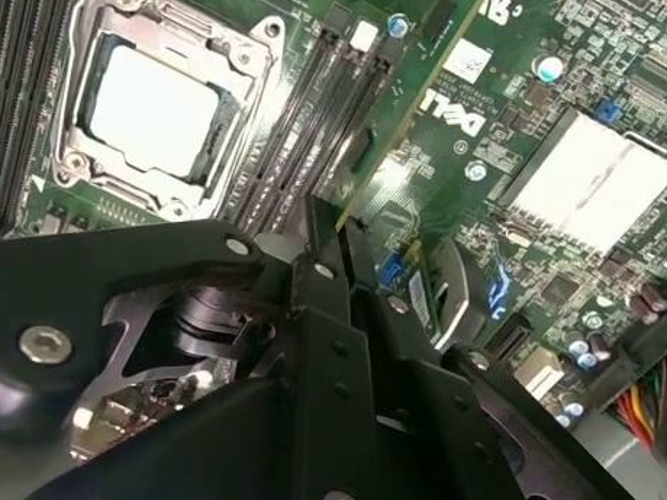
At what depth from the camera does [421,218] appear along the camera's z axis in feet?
0.787

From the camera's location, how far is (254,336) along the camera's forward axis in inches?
4.46

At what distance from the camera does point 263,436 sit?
0.252 feet

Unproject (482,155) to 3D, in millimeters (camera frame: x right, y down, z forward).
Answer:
(57, -36, 226)

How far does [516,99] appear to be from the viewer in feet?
0.708

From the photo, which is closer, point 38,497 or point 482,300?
point 38,497

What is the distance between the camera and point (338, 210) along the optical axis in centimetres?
16.2

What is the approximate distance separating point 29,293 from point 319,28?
0.161 meters

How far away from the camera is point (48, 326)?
7.0 cm

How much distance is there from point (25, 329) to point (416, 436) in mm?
60

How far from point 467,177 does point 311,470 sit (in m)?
0.182

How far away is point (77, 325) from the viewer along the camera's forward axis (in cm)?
7.3

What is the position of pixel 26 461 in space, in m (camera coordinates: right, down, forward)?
(-0.036, 0.025, 0.064)

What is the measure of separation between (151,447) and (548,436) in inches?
2.90

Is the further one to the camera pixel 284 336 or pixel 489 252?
pixel 489 252

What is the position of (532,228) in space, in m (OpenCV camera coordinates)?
(0.080, -0.009, 0.240)

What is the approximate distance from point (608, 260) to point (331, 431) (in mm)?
203

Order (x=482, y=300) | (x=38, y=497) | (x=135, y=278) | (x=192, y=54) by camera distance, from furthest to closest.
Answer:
(x=192, y=54)
(x=482, y=300)
(x=135, y=278)
(x=38, y=497)

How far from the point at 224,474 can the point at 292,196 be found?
17.5 centimetres

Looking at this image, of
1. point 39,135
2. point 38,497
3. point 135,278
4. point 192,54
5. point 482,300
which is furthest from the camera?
point 39,135

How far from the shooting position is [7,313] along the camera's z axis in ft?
0.224

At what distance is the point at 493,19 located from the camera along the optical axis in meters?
0.203

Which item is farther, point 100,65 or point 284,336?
point 100,65
